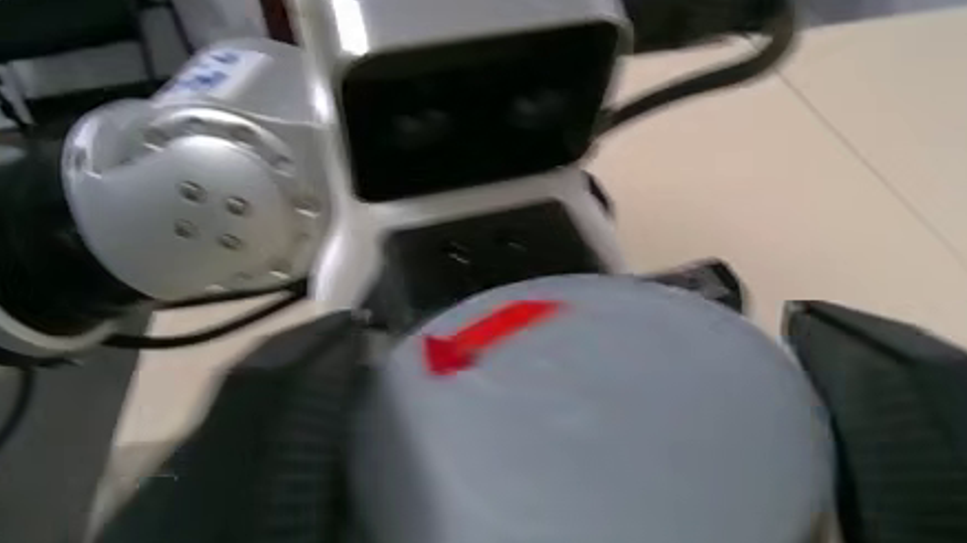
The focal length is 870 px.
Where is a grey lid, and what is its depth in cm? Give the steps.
Position in the image: (594, 506)
Edge pixels: (352, 485), (829, 485)
Apparent span = 829 - 352 = 477 px
True span: about 4.3 cm
Depth = focal length * true span / apparent span = 870 * 4.3 / 477 = 7.8 cm
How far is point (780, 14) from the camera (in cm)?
14.5
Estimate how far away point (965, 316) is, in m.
0.370
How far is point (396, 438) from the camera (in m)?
0.082
